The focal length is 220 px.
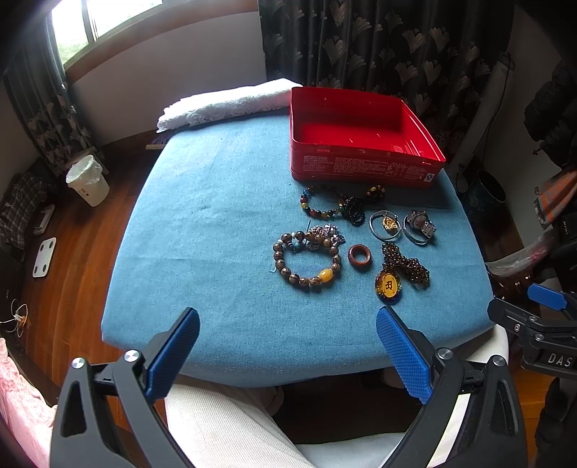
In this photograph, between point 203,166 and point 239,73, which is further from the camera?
point 239,73

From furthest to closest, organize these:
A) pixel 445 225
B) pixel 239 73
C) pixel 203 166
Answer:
pixel 239 73 → pixel 203 166 → pixel 445 225

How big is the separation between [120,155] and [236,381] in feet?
5.723

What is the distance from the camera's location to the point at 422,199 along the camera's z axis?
1.009 feet

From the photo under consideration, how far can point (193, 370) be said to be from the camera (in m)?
0.204

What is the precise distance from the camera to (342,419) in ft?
1.745

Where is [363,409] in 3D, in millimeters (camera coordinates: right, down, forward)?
(246, 541, 546)

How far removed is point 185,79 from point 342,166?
1.129 m

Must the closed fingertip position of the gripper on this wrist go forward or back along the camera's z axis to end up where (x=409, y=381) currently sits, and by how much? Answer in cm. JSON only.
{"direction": "back", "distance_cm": 6.4}

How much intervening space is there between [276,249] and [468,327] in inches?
10.94

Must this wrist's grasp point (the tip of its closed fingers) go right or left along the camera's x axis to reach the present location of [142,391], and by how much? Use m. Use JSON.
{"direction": "left", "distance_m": 0.047}

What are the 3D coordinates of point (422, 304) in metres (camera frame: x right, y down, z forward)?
(0.161, 0.072, 0.225)

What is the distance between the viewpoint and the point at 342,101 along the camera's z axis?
39.5cm

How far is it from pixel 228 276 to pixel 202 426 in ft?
0.624

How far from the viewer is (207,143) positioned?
376mm

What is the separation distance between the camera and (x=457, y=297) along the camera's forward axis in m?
0.226

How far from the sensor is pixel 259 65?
81.9cm

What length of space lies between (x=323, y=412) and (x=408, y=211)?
2.095 ft

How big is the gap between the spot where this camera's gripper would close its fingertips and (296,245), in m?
0.136

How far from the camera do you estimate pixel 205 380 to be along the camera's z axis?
23.0 cm

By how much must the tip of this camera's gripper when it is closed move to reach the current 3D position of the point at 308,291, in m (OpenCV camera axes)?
(0.022, 0.016, 0.109)

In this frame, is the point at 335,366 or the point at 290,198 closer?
the point at 335,366

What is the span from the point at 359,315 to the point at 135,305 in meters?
0.273

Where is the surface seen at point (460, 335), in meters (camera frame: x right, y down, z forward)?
(0.222, 0.117, 0.203)

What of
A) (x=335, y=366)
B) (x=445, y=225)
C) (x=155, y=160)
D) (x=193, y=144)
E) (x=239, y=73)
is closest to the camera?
(x=335, y=366)

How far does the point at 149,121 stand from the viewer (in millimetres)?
1024

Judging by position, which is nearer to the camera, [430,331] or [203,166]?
[430,331]
